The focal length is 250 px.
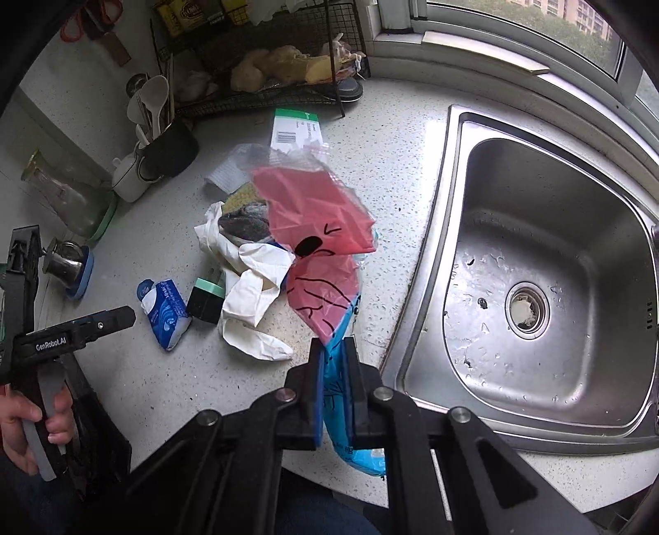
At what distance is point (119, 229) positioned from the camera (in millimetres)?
356

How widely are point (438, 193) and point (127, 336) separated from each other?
1.432 ft

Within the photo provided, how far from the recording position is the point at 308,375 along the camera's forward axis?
89mm

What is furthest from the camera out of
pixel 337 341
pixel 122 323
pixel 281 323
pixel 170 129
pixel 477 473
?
pixel 170 129

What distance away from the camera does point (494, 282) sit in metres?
0.375

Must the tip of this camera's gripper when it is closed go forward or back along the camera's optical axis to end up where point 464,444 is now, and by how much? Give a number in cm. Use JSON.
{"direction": "back", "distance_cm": 7.9}

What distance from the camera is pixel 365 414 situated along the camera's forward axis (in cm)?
7.0

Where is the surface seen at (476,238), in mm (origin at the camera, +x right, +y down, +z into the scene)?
(266, -77, 401)

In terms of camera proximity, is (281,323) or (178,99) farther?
(178,99)

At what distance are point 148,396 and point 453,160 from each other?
467mm

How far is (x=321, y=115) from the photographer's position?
317mm

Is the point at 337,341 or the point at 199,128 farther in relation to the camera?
the point at 199,128

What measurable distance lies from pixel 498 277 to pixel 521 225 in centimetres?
11.9

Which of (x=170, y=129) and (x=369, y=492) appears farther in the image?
(x=170, y=129)

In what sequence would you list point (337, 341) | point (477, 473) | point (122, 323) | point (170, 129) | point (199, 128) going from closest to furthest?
point (477, 473), point (337, 341), point (122, 323), point (170, 129), point (199, 128)

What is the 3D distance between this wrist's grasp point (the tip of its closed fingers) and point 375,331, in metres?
0.084

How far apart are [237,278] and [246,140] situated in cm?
25.1

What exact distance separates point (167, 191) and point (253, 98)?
21.2cm

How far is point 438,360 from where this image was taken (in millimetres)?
188

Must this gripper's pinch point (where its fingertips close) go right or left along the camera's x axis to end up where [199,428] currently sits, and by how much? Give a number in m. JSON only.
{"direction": "left", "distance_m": 0.040}

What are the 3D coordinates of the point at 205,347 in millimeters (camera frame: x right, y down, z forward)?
(-131, 69, 234)

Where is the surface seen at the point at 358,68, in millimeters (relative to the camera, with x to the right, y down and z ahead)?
(42, -323, 280)

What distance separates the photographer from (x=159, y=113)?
0.874ft

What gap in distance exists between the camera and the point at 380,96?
1.020 feet

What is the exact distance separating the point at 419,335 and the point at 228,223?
196 mm

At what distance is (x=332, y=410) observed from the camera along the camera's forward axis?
0.367ft

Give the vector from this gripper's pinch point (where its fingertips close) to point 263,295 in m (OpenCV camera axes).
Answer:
(-0.056, -0.025, 0.073)
